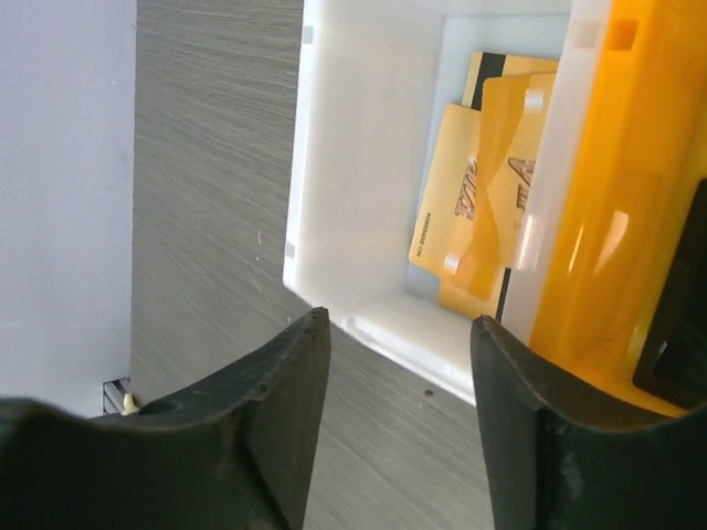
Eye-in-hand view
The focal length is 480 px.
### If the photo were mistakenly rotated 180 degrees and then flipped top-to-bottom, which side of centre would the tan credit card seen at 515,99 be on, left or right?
left

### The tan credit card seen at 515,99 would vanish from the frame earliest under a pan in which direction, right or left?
left

